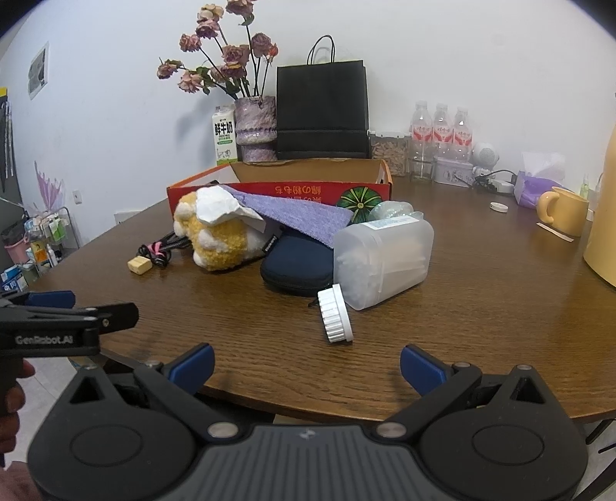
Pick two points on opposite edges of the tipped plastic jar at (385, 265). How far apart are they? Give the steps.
Real size: about 6.7 cm
Opposite edges: (376, 220), (392, 297)
Size in the image = sqrt((392 - 376)^2 + (297 - 220)^2) = 79 px
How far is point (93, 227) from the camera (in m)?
1.336
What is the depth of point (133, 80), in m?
0.839
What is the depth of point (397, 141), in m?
0.675
